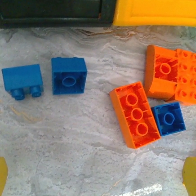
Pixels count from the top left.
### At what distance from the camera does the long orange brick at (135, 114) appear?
187 mm

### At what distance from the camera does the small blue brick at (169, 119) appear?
193 mm

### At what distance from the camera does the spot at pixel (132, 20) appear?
187 mm

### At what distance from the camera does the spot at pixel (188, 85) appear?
208 mm

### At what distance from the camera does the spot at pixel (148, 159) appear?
199 mm

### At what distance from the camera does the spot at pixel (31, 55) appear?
186 mm

